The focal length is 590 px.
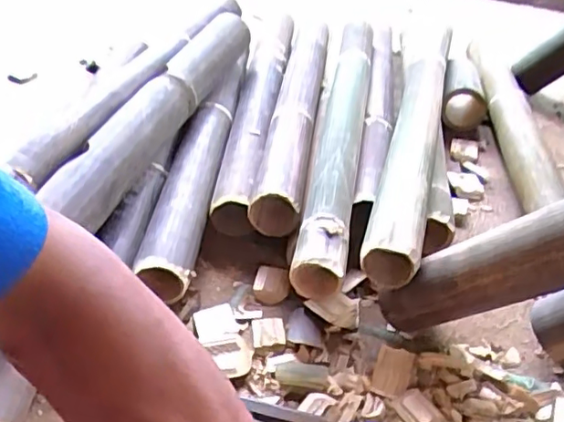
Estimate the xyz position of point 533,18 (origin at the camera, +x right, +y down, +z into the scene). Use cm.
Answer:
(43.1, -33.0, 101.1)

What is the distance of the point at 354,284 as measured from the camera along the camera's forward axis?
68.4 centimetres

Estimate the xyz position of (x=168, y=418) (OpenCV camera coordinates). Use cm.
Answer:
(-5.5, 10.1, 28.4)

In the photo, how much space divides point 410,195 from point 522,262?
159 mm

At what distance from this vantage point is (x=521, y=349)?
2.057 feet

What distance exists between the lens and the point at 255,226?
70.0 centimetres

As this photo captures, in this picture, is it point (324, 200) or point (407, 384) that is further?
point (324, 200)

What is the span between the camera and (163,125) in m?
0.730

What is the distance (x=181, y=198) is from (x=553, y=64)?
2.194ft

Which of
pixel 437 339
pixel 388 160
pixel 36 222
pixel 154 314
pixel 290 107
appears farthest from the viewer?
pixel 290 107

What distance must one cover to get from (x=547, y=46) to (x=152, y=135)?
2.158 feet

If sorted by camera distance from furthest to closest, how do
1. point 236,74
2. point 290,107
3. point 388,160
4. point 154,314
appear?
1. point 236,74
2. point 290,107
3. point 388,160
4. point 154,314

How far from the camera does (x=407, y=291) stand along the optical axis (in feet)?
1.951

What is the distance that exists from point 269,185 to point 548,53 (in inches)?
22.24

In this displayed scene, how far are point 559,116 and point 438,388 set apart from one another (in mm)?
600

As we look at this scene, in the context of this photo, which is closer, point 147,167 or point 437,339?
point 437,339

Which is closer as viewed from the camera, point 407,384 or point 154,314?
point 154,314

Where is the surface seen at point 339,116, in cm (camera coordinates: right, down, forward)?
(7.8, -12.9, 79.6)

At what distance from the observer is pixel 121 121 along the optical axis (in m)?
0.726

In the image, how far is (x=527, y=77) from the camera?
97.8 centimetres

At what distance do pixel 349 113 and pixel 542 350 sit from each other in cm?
37.8

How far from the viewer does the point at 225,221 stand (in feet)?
2.392

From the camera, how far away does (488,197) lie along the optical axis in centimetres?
81.2
